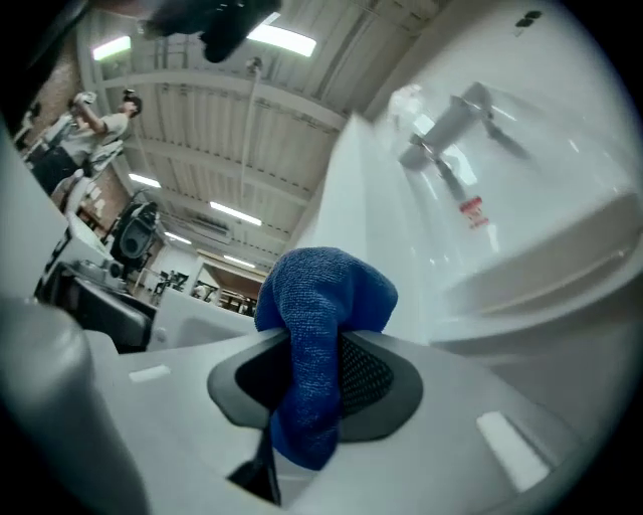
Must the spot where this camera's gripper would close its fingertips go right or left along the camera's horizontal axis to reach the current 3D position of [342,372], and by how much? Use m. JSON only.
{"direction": "right", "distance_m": 0.022}

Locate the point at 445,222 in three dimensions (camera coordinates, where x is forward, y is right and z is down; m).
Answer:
(0.187, 0.189, -0.044)

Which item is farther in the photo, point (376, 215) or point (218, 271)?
point (218, 271)

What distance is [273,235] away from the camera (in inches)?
160.77

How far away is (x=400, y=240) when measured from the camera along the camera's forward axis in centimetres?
50.8

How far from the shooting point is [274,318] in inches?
3.69

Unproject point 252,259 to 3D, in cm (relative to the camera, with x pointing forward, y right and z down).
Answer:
(485.2, -219.6, 21.6)

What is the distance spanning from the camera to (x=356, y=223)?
1.670ft

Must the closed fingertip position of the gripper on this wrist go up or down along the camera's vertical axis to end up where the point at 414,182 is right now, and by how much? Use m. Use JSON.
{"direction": "up", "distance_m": 0.189}

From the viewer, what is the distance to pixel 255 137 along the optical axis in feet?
7.019

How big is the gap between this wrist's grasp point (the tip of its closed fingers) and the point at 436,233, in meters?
0.214

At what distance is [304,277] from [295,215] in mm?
3679

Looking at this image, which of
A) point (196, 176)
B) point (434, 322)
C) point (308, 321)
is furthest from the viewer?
point (196, 176)

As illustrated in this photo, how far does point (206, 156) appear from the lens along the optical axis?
2.370 metres

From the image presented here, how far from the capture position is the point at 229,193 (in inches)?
125.04

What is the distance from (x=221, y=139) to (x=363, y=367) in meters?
3.486

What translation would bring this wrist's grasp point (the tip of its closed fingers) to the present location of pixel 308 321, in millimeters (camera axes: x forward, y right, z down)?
(-27, 2, -15)

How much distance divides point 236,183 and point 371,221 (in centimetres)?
341.2

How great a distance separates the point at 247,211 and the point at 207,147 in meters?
1.784

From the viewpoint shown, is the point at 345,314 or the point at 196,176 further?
the point at 196,176

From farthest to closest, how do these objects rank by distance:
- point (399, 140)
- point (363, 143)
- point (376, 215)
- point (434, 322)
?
1. point (363, 143)
2. point (376, 215)
3. point (399, 140)
4. point (434, 322)

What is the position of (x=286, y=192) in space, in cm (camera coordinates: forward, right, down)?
(285.9, -62.4, -117.9)

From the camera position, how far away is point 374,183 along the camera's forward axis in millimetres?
613

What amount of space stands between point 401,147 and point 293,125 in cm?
245.8

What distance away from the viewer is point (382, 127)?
3.583ft

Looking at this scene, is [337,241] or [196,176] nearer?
[337,241]

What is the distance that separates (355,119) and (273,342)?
1774 mm
